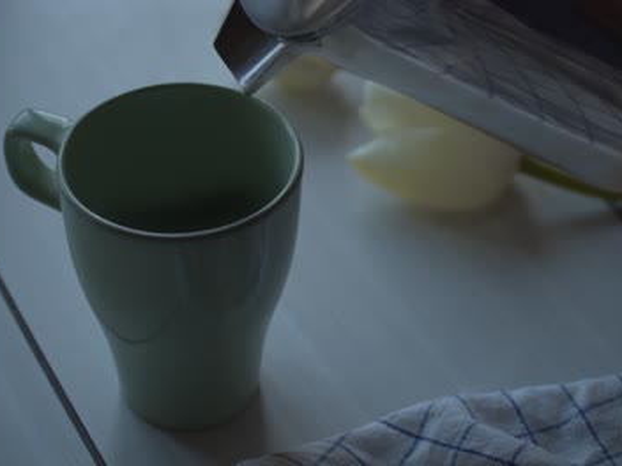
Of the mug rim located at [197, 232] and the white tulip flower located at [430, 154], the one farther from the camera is the white tulip flower.
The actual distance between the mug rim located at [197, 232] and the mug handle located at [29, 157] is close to 76 millimetres.
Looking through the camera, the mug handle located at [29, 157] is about 631 millimetres away.
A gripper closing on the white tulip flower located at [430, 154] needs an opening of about 39 millimetres.
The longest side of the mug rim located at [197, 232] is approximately 84 millimetres.
